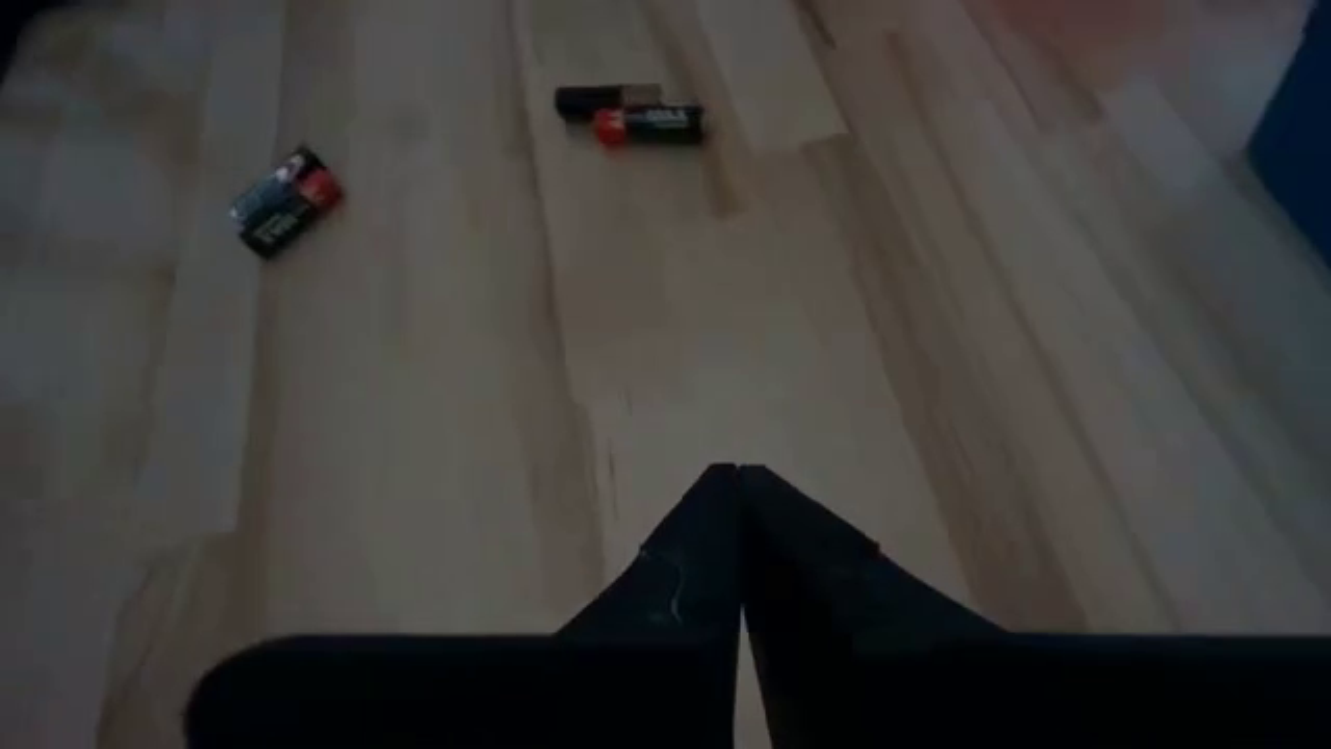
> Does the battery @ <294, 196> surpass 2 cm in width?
Yes.
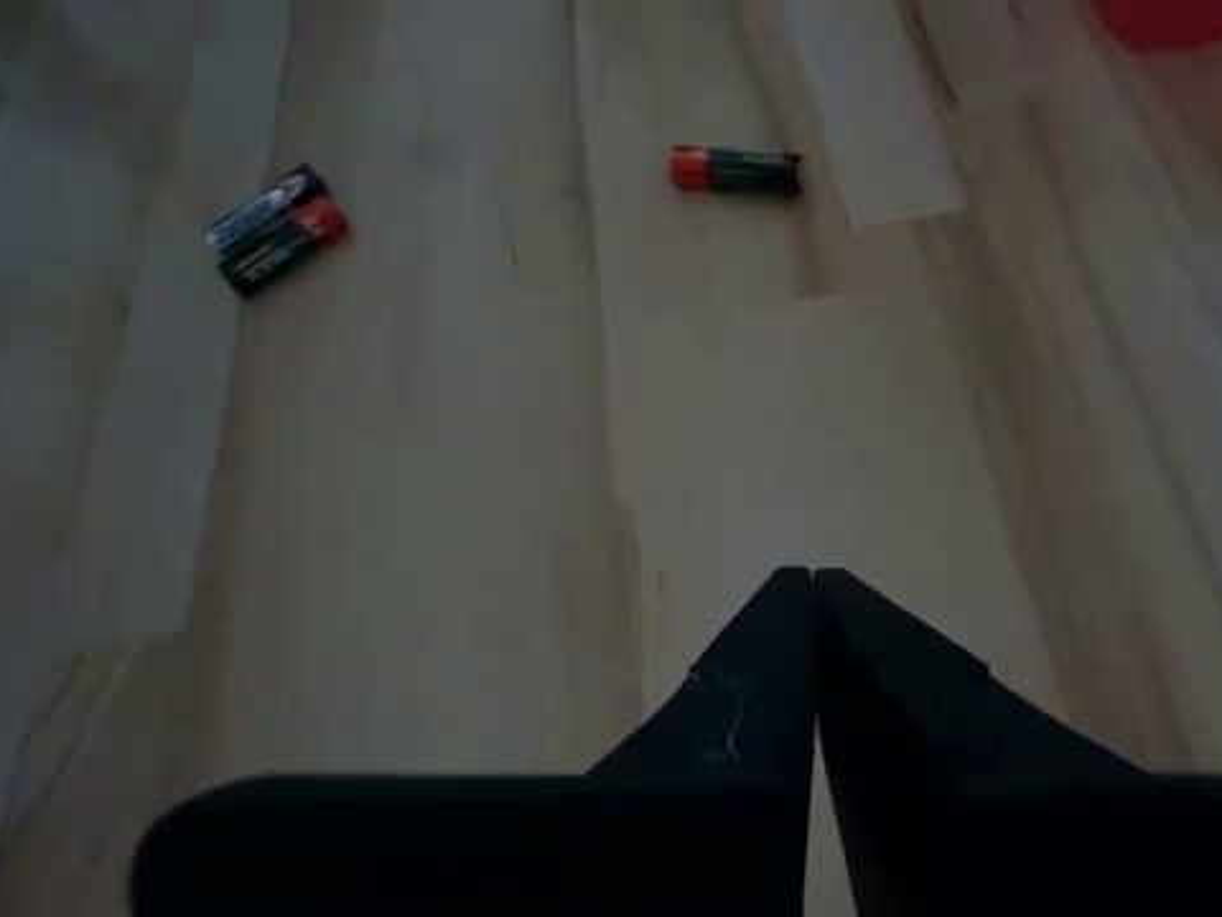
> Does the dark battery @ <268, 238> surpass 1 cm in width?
Yes.
